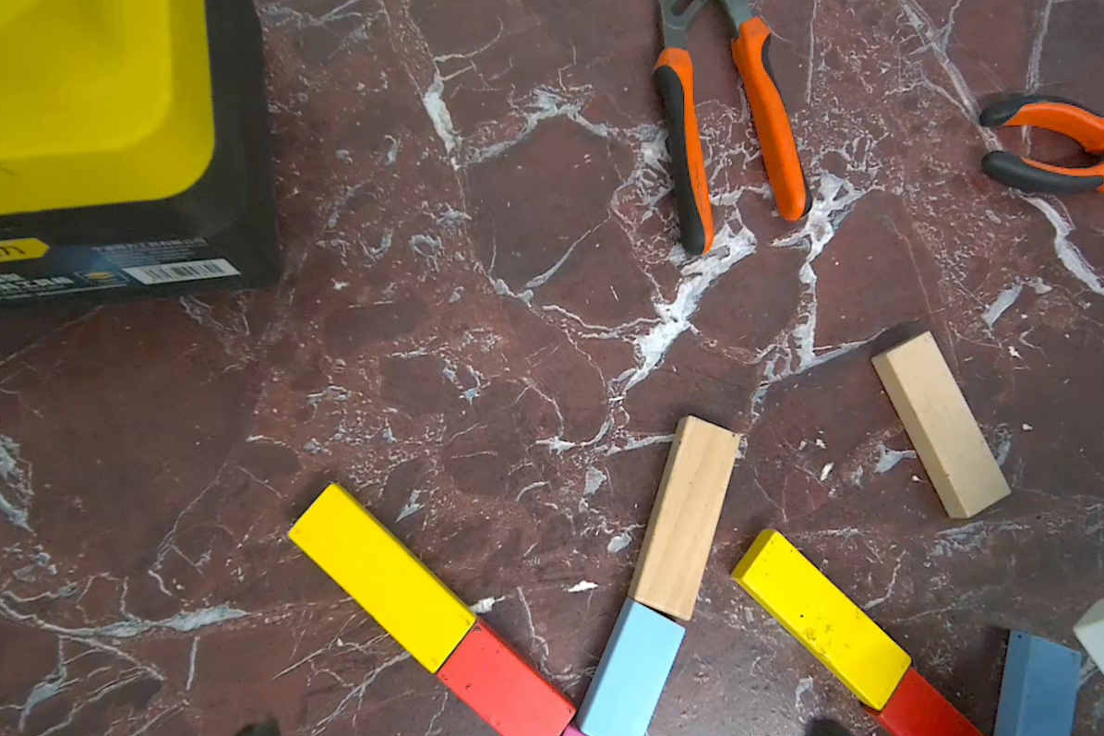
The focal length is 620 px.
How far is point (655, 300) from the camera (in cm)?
33.7
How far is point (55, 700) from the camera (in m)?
0.278
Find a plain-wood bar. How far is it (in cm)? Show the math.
Position in the image: (941, 425)
Endpoints: (911, 442), (971, 412)
Size in the image = √((971 − 911)² + (442 − 412)²) = 67 px
Actual size ≈ 3.5 cm
Distance from the camera = focal length × actual size / size in the image = 620 × 3.5 / 67 = 32.4 cm
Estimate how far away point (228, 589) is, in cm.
29.2
